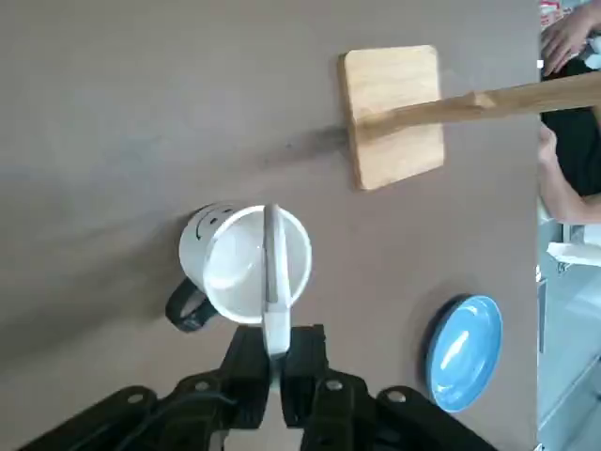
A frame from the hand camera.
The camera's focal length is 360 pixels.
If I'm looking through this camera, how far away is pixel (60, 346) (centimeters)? 29.5 centimeters.
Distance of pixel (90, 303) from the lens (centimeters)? 30.3 centimeters.
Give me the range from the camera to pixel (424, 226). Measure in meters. 0.529 meters.
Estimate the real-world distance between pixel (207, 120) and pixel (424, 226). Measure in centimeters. 34.3 centimeters.
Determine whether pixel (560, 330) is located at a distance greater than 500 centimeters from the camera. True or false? False.
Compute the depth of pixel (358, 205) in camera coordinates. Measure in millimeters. 453 millimeters.
